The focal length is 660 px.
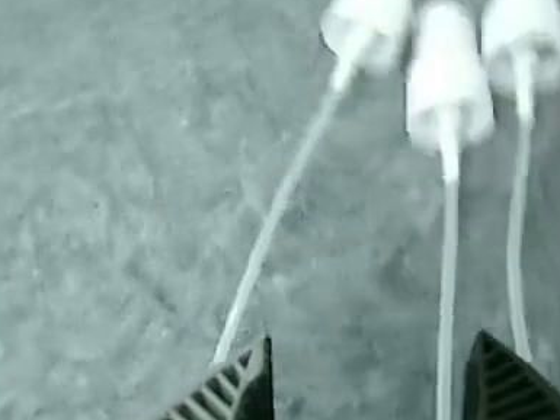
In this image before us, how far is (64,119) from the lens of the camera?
8.38 inches

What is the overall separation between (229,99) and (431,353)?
9.6 cm

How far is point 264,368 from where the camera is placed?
0.391 feet

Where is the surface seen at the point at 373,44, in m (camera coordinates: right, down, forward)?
(0.027, -0.048, 0.192)

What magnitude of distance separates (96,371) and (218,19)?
0.113m

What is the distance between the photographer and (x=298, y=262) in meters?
0.176

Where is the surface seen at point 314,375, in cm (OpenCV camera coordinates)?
(0.9, 4.2, 16.3)

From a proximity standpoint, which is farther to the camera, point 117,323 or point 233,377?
point 117,323

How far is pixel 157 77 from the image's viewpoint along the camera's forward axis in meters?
0.210

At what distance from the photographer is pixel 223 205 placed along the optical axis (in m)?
0.187

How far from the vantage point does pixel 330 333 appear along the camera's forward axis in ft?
0.545

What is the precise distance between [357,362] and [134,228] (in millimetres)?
75

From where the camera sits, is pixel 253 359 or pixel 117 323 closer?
pixel 253 359

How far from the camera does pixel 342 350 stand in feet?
0.536

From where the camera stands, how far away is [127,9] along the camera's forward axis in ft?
0.736

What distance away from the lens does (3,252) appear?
0.655ft

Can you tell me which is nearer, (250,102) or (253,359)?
(253,359)

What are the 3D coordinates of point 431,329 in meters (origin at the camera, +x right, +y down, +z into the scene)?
(0.038, 0.030, 0.160)

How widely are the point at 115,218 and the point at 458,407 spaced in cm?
10.9

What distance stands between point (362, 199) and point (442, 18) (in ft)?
0.188

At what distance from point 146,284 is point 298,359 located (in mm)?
49
